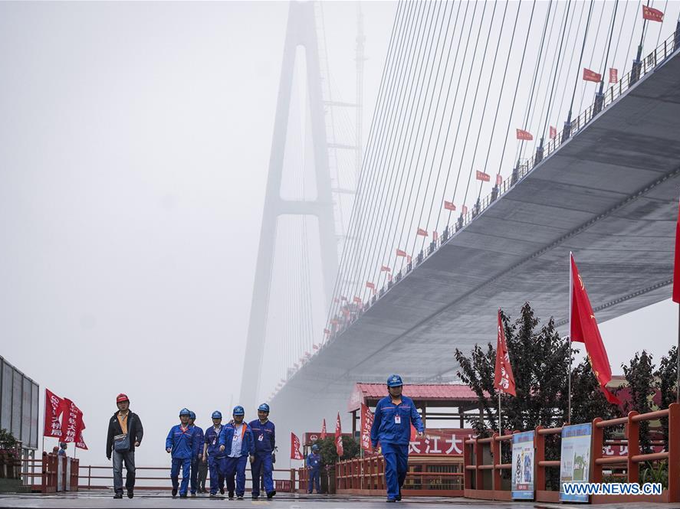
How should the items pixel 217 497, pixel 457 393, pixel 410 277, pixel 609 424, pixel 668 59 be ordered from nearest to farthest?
pixel 609 424
pixel 217 497
pixel 668 59
pixel 457 393
pixel 410 277

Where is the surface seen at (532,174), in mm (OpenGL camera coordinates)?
(7333, 3038, -41695)

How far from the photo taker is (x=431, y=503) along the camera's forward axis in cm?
1383

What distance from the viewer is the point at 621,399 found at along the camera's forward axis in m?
33.0

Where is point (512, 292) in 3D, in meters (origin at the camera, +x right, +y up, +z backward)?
(9.90, -2.16, -62.82)

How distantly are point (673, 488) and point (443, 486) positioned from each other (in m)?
15.7

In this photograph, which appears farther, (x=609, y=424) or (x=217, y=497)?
(x=217, y=497)

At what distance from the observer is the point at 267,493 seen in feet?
54.0

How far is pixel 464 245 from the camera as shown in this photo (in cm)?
5301

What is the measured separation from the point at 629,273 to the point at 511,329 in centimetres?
3843

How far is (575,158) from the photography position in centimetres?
3945

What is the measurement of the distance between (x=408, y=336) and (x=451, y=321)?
520 cm

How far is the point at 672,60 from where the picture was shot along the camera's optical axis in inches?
1157

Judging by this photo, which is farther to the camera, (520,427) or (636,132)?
(636,132)

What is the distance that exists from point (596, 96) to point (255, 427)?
22978 millimetres

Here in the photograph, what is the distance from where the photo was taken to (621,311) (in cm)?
6839

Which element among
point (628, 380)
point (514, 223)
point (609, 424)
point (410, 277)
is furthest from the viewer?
point (410, 277)

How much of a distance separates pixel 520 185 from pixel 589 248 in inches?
400

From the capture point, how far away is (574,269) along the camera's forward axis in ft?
50.8

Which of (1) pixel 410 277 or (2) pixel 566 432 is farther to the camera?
(1) pixel 410 277

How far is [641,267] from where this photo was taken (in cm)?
5620

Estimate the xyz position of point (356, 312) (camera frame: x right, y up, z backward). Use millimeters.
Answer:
(1138, -3932, -73814)

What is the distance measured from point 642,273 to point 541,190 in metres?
16.4
